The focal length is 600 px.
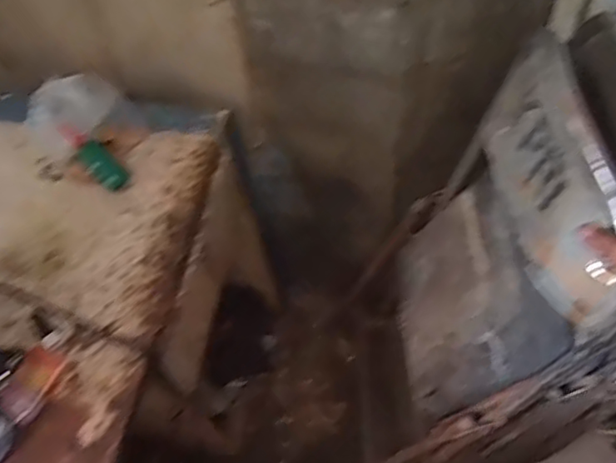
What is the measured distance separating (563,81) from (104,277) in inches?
24.66

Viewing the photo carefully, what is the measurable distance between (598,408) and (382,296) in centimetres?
64.6

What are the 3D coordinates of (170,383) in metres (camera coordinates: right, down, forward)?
(-0.195, 0.215, 0.847)

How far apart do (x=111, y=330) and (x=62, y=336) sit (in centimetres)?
6.6

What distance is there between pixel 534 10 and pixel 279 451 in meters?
1.00

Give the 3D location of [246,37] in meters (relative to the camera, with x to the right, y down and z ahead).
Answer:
(-0.097, -0.307, 0.947)

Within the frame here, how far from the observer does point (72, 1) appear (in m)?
0.95

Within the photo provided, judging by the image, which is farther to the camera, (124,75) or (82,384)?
(124,75)

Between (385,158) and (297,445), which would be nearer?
(385,158)

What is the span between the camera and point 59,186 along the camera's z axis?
0.91 metres

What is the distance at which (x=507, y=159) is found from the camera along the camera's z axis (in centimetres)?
74.5

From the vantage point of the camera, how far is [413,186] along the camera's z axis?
1136mm

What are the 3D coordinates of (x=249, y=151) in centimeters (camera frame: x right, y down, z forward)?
(-11.3, -15.3, 114.7)

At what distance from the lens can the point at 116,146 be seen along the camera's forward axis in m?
0.91

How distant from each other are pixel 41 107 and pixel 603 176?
0.73m

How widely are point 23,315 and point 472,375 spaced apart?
0.65m

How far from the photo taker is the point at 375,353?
1415mm

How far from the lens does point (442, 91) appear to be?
36.95 inches

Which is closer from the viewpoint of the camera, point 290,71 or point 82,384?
point 82,384

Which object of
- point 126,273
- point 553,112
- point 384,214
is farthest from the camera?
point 384,214

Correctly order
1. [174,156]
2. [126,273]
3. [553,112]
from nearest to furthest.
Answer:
[553,112] → [126,273] → [174,156]

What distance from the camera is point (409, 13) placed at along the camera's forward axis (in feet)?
2.73

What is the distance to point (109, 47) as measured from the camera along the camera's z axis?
39.17 inches
